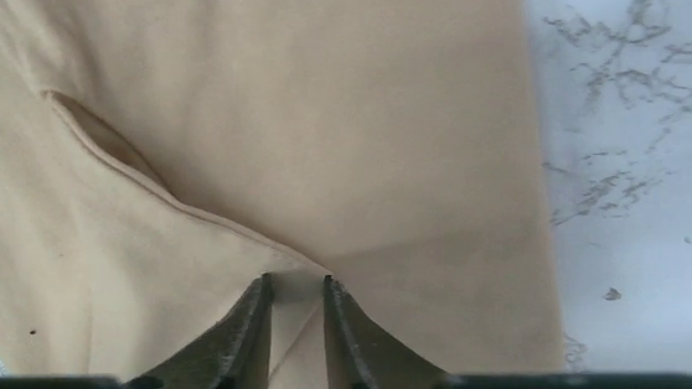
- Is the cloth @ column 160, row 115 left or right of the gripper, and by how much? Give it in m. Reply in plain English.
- 0.041 metres left or so.
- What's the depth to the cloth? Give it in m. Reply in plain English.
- About 0.146 metres from the camera.
